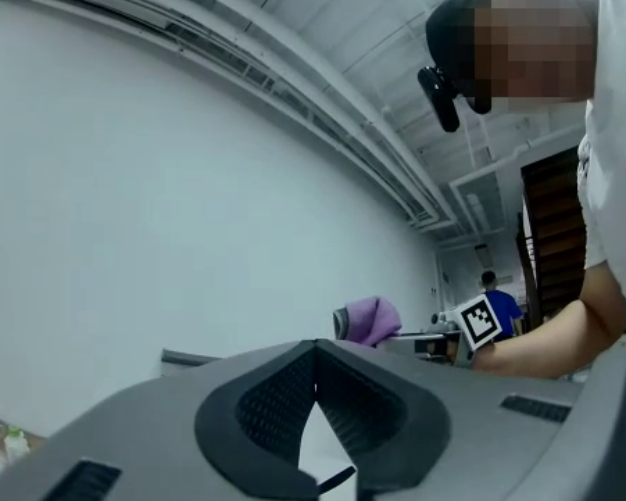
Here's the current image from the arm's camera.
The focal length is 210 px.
Measured in 3D, the distance from pixel [315, 192] to pixel [407, 172] is 1.0 m.
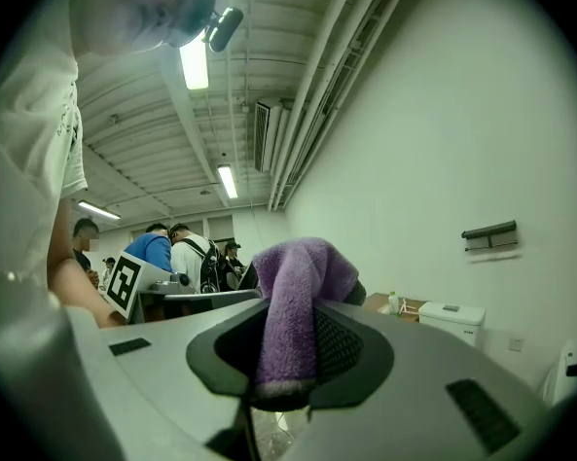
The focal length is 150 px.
Measured in 3D, the distance from pixel [346, 207] to pixel [345, 103] is 1.1 m.
